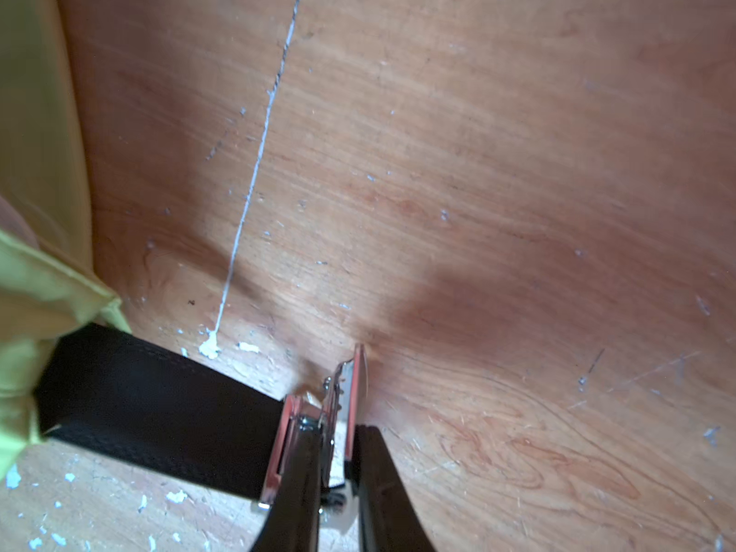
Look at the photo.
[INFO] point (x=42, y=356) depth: 0.084m
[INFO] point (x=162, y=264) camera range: 0.148m
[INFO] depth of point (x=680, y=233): 0.137m
